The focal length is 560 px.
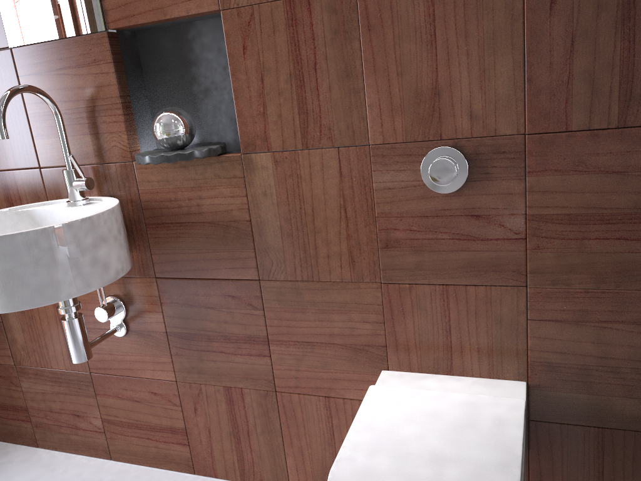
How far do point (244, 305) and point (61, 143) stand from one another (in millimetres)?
626

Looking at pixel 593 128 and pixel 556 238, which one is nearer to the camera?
pixel 593 128

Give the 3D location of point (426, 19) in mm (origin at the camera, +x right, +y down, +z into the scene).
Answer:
(207, -432, 1085)

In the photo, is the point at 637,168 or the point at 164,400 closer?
the point at 637,168

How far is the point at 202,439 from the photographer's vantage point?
163 centimetres

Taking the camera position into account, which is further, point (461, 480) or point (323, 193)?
point (323, 193)

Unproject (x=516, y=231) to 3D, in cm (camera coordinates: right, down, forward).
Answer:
(40, -2, 114)

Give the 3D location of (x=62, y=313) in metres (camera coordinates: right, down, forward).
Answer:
(-0.65, 0.19, 1.41)

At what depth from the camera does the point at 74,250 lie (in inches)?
47.4

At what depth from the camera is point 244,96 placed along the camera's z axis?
1268 mm

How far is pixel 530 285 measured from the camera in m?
1.16

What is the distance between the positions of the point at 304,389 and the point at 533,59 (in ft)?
3.10

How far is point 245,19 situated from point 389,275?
0.65m

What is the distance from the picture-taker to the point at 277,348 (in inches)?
56.7

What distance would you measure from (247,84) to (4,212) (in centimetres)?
75

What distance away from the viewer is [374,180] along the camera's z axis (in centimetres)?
122

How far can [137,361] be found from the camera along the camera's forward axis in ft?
5.34

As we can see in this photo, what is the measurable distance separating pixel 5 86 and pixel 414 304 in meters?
1.23

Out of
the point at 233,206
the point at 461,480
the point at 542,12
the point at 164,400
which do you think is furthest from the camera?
the point at 164,400

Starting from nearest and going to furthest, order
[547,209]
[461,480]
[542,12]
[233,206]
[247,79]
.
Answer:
1. [461,480]
2. [542,12]
3. [547,209]
4. [247,79]
5. [233,206]

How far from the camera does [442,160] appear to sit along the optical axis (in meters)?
1.12

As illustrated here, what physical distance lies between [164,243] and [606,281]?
1048mm

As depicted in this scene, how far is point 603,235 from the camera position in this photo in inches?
42.5
